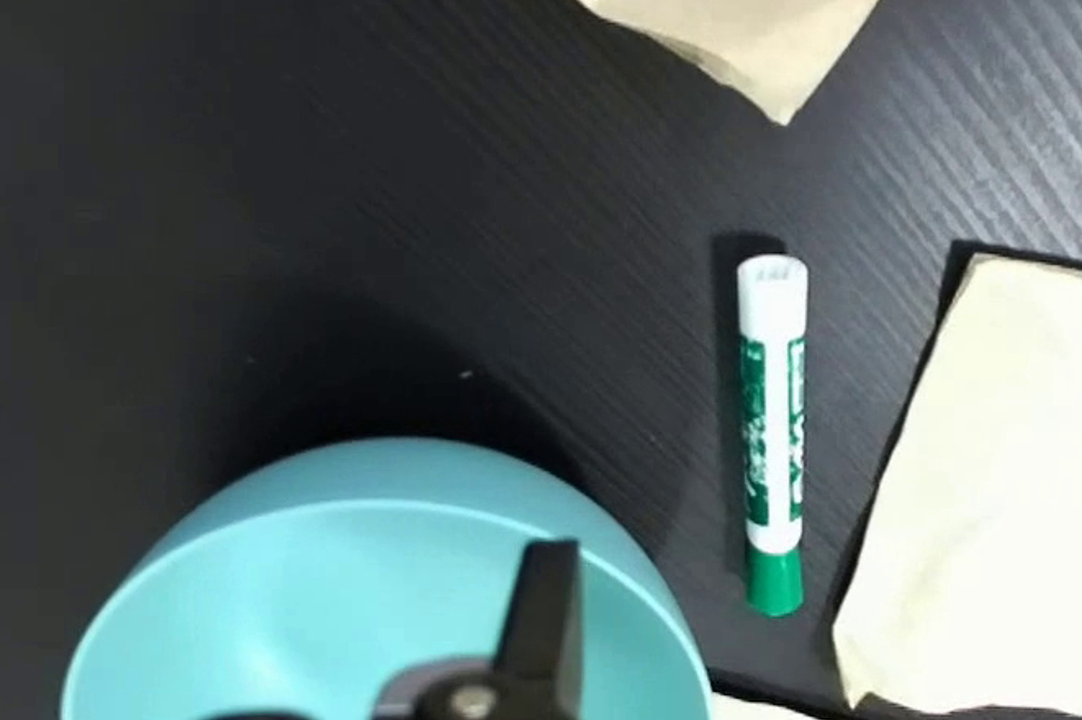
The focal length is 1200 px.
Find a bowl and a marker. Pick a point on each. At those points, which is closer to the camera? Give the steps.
Bowl: at (328, 581), depth ≈ 36.8 cm
Marker: at (771, 275), depth ≈ 32.0 cm
Compare the depths: 32.0 < 36.8
Closer: marker
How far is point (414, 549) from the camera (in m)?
0.366
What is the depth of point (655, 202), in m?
0.316
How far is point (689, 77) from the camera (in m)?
0.300
